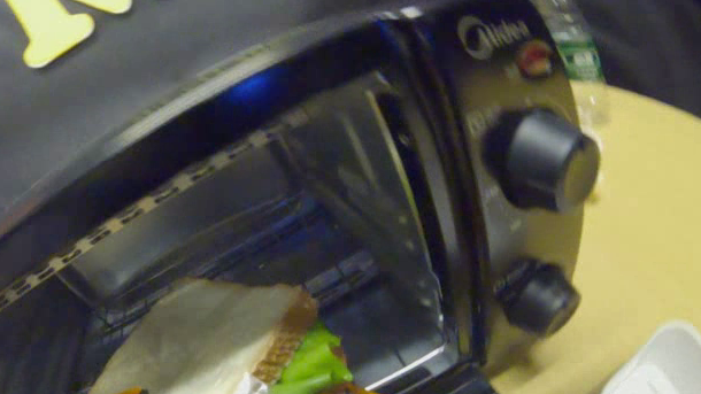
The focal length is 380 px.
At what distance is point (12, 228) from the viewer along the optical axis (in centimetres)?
6.3

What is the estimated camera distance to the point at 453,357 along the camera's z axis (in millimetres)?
159

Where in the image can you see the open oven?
[532,95]

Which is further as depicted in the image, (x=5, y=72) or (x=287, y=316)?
(x=5, y=72)

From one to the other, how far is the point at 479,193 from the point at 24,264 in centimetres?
13.5

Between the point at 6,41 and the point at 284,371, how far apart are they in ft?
1.998

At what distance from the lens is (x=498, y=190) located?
11.5 centimetres

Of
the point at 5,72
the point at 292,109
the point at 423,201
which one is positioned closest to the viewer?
the point at 292,109

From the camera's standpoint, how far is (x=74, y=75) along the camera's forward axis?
39.5cm

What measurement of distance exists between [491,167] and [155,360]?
159 mm

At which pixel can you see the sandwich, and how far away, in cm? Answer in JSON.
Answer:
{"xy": [210, 348], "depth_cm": 12.7}

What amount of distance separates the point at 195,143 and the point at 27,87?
0.534 metres

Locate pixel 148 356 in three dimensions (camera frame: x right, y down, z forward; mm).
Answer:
(-87, 81, 133)

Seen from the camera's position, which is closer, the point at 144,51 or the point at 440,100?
the point at 440,100

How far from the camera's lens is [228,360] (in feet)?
0.392

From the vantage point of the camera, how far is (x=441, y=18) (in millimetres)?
85

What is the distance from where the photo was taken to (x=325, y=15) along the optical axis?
538mm

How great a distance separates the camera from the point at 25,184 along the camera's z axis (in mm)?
401

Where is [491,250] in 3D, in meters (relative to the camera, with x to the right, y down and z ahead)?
(0.052, 0.019, 0.126)
